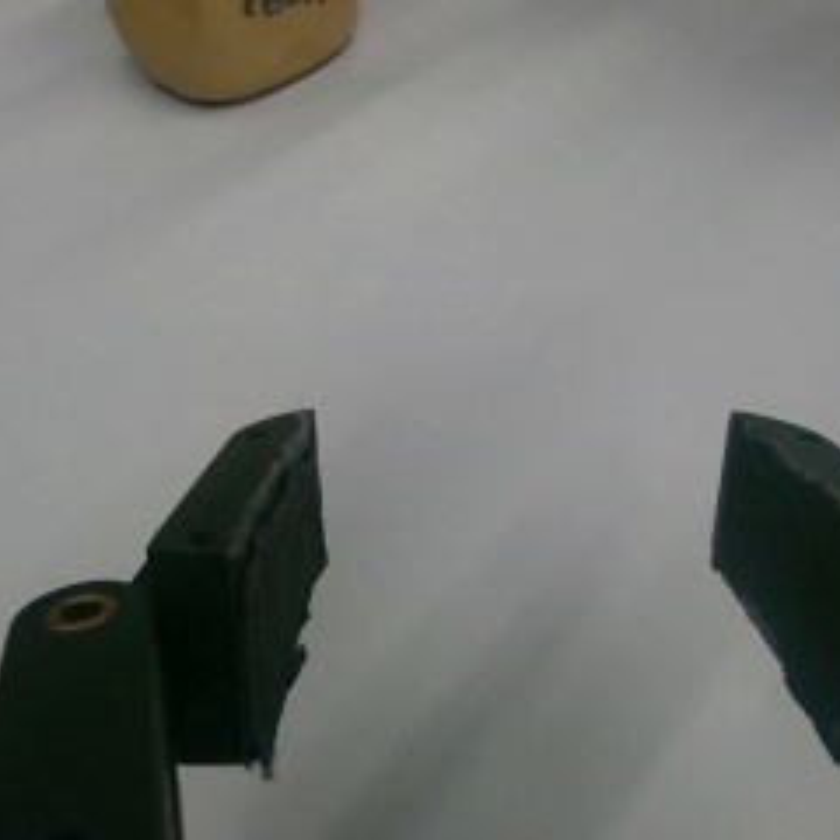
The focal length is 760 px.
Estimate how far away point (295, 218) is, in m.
0.234
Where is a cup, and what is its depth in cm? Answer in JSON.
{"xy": [236, 47], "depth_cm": 24.4}
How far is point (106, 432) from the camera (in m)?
0.191
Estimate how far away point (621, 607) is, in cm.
17.0
